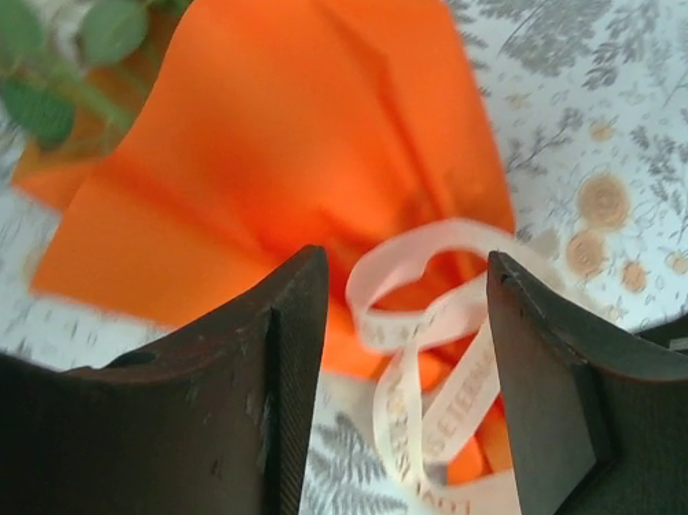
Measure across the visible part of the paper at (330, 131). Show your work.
Real size ≈ 22.2 cm
Opposite edges: (161, 324), (443, 3)
Size in the image = sqrt((443 - 161)^2 + (324 - 3)^2) = 427 px
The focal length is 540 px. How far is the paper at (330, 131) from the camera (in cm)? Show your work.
Distance = focal length * real size / size in the image = 540 * 22.2 / 427 = 28.1 cm
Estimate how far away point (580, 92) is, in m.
0.396
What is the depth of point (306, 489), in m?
0.305
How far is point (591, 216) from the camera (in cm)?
37.5
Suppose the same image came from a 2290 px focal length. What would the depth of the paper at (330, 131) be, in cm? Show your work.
Distance = focal length * real size / size in the image = 2290 * 22.2 / 427 = 119.1 cm
